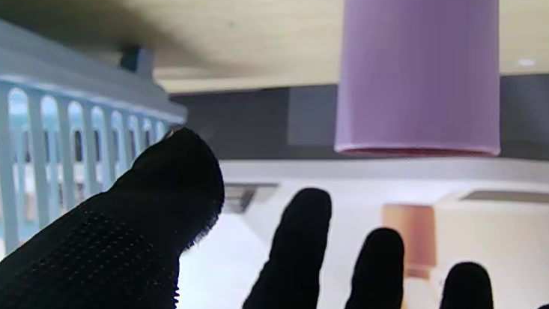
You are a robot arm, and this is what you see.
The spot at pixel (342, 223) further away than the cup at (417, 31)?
Yes.
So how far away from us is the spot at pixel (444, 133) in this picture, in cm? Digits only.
13.5
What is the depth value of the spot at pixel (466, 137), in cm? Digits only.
13.6
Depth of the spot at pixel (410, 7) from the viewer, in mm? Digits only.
145
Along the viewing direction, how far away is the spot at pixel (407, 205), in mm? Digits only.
479
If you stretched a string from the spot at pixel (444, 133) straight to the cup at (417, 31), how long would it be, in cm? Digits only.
3.8
